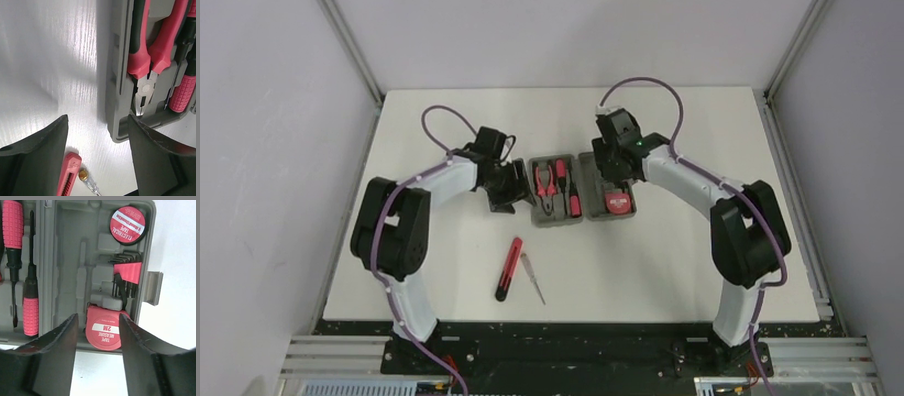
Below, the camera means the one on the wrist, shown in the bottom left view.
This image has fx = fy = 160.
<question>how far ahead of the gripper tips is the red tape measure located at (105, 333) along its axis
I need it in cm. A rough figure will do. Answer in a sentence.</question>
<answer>Along the gripper's pointing direction, the red tape measure located at (105, 333) lies ahead of the fingertips by 2 cm.</answer>
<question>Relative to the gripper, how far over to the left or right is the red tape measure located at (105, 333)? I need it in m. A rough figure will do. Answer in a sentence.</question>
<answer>To be in line with the red tape measure located at (105, 333), the fingertips should slide 0.01 m right.</answer>
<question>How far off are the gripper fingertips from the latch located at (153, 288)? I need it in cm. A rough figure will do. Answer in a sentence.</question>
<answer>Right now, the latch located at (153, 288) is 9 cm from the gripper tips.</answer>
